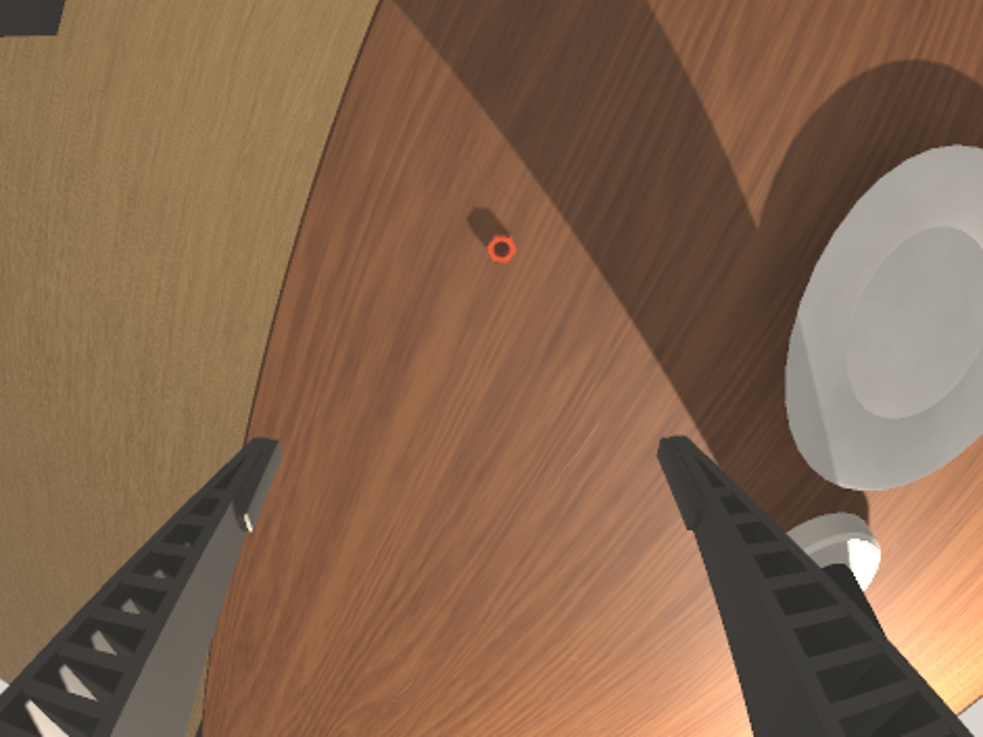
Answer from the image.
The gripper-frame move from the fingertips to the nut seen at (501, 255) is 13 millimetres to the right, 3 millimetres up and 114 millimetres forward.
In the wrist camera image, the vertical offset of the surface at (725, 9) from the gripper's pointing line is 104 millimetres up.
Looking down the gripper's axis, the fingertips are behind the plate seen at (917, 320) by 103 millimetres.
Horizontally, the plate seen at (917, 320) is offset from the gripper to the right.
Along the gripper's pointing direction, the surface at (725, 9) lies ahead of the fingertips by 115 millimetres.
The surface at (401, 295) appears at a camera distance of 221 millimetres.
